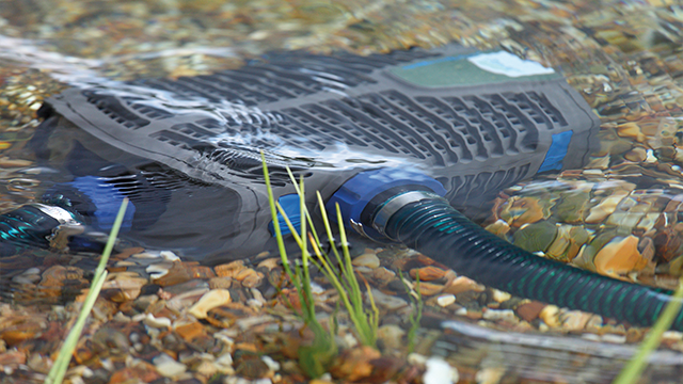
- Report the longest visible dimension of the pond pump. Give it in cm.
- Around 38.0 centimetres
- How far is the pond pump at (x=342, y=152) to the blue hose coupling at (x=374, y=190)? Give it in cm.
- Around 5.5 centimetres
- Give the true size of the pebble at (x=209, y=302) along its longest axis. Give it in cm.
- Around 2.6 centimetres
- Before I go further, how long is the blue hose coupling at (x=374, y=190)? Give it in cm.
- Around 6.8 centimetres
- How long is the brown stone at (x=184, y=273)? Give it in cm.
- Around 3.5 centimetres
